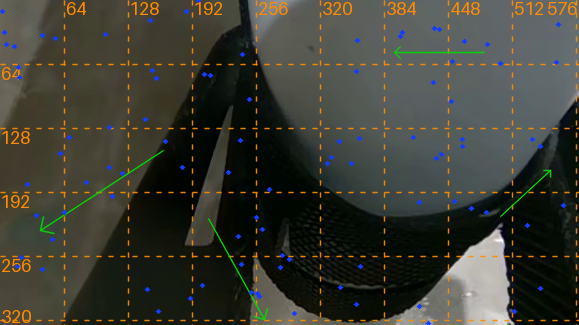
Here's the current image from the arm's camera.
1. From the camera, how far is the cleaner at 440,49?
The depth of the cleaner at 440,49 is 0.06 metres.
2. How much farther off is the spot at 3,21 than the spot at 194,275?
The front-to-back separation from the spot at 194,275 back to the spot at 3,21 is 0.17 metres.
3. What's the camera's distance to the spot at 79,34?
Relative to the camera, the spot at 79,34 sits at a depth of 0.28 metres.
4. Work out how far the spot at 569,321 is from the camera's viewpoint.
The spot at 569,321 appears at a camera distance of 0.08 metres.
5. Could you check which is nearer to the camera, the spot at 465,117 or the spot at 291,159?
Looking at the spot at 465,117 and the spot at 291,159, what sits nearer the lens is the spot at 465,117.
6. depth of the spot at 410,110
The image puts the spot at 410,110 at a depth of 0.07 metres.
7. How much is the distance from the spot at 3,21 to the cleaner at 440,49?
The segment joining the spot at 3,21 and the cleaner at 440,49 has a length of 0.23 metres.
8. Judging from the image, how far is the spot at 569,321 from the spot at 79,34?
The straight-line distance between the spot at 569,321 and the spot at 79,34 is 0.24 metres.
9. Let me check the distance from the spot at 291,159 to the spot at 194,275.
Taking depth into account, the spot at 291,159 and the spot at 194,275 are 0.02 metres apart.
